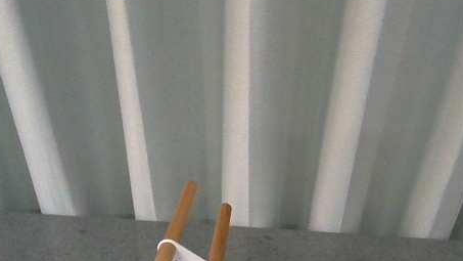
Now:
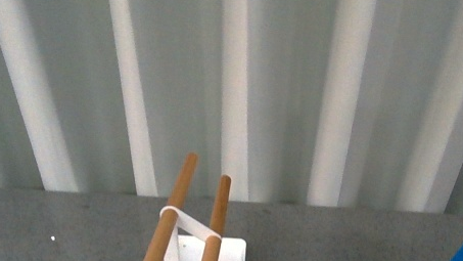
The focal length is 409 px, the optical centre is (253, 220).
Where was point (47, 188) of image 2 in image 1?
[43, 211]
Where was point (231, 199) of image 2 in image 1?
[231, 225]
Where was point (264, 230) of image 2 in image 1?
[265, 257]
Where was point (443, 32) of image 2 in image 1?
[448, 57]
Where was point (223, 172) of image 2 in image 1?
[223, 198]
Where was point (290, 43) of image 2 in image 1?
[293, 68]
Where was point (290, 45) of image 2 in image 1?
[293, 70]
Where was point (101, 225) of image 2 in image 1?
[98, 251]
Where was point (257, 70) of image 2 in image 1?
[258, 94]
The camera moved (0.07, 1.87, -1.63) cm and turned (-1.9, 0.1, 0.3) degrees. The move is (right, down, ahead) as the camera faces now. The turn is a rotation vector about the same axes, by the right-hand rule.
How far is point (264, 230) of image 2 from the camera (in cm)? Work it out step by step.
Same point in image 1: (265, 257)
Lens distortion: small
With the camera's turn undone = (265, 257) rotated by (1.9, -0.1, -0.3) degrees = (264, 243)
Parallax in y = 243 − 230 = 13 px
Pixels from centre = 243 − 220 = 23 px
Depth = (focal length × move down − pixels from centre × move ahead) ÷ parallax = (409 × 1.87 − 23 × (-1.63)) ÷ 13 = (764.83 − (-37.49)) ÷ 13 = 802.32 ÷ 13 = 61.7 cm
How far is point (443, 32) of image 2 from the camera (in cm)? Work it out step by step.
Same point in image 1: (448, 57)
Lens distortion: small
With the camera's turn undone = (448, 57) rotated by (1.9, -0.1, -0.3) degrees = (449, 40)
Parallax in y = 40 − 32 = 8 px, too small to triangulate
Depth ≈ 54.8 cm
